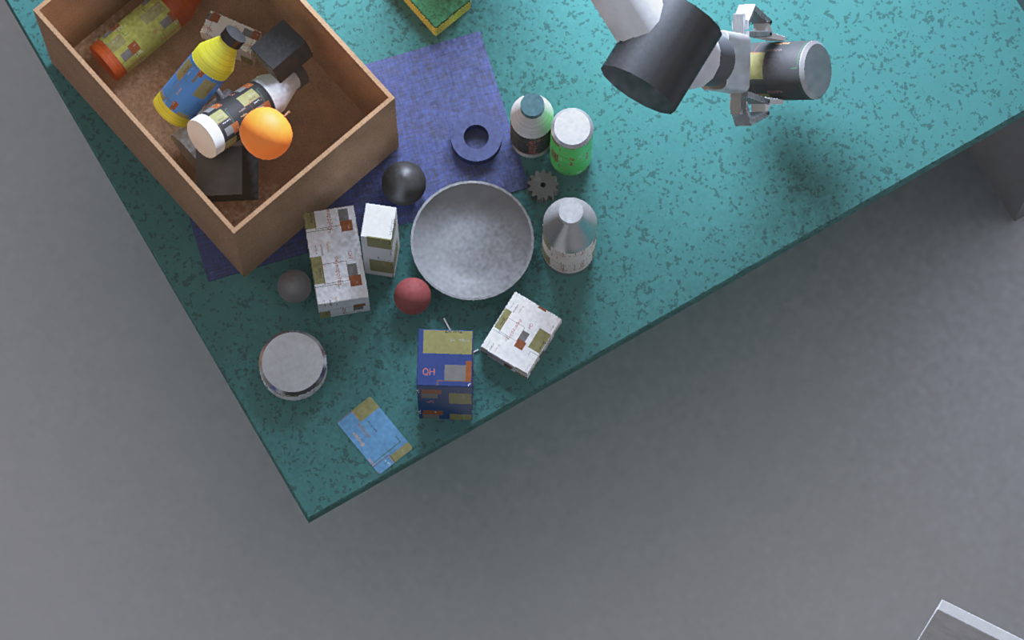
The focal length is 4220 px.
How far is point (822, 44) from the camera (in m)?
5.292
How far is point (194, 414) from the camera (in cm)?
598.2
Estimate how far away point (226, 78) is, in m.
5.411
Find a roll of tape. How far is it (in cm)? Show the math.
Location: (470, 125)
Edges: (476, 112), (476, 165)
Size in pixels = 165 - 112 = 53 px
Physical size ≈ 6.9 cm
Depth = focal length * physical size / size in pixels = 4220 * 6.9 / 53 = 549.4 cm
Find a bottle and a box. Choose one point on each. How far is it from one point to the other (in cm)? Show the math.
Bottle: pixel (235, 106), depth ≈ 523.1 cm
Box: pixel (336, 262), depth ≈ 528.3 cm
Difference across the image ≈ 22.7 cm
Depth difference = 528.3 - 523.1 = 5.2 cm
Straight-line distance = sqrt(difference across the image^2 + depth difference^2) = sqrt(22.7^2 + 5.2^2) = 23.3 cm
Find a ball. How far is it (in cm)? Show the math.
Location: (403, 183)
Edges: (382, 183), (426, 183)
Size in pixels = 426 - 382 = 44 px
Physical size ≈ 5.6 cm
Depth = focal length * physical size / size in pixels = 4220 * 5.6 / 44 = 537.1 cm
